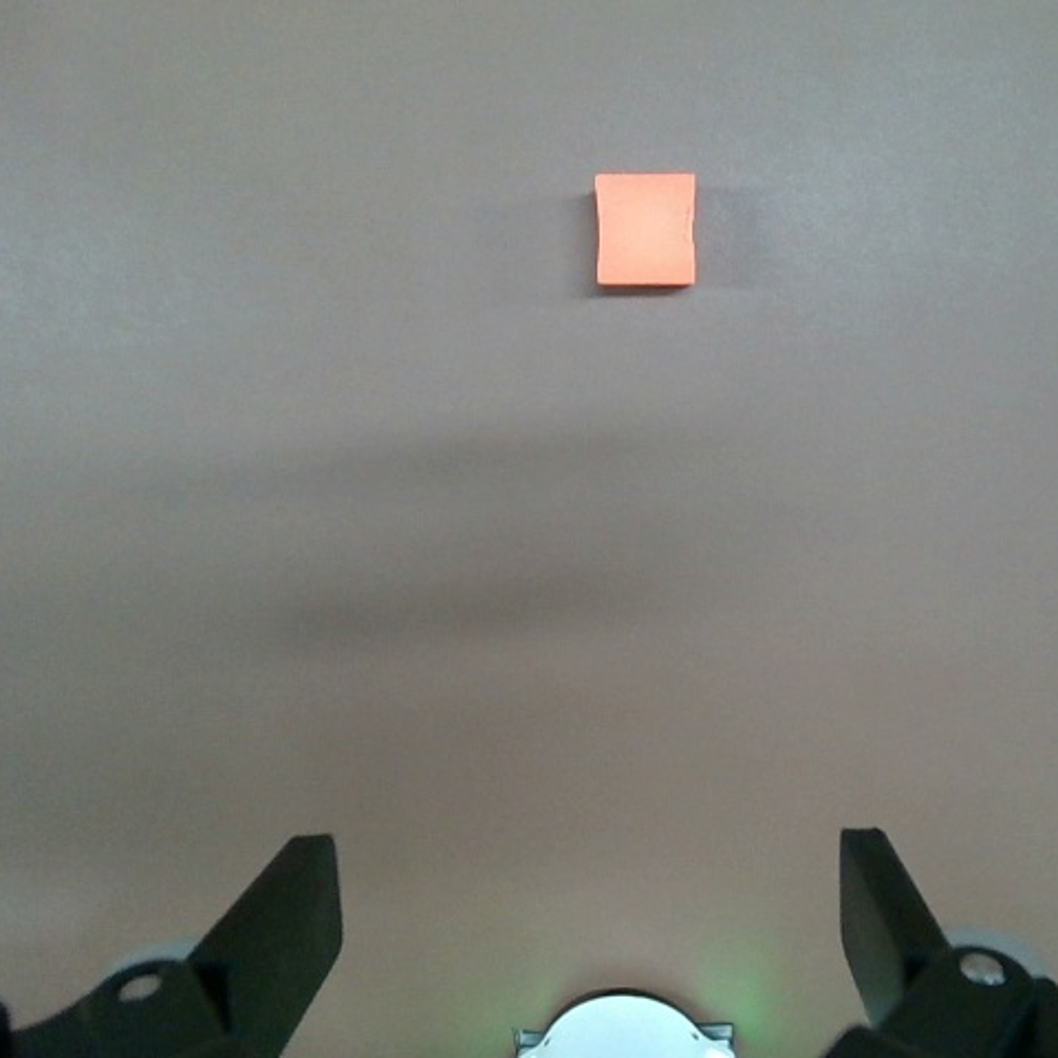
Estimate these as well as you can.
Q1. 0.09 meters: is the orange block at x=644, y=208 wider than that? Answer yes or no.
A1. no

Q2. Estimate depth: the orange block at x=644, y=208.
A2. 528 millimeters

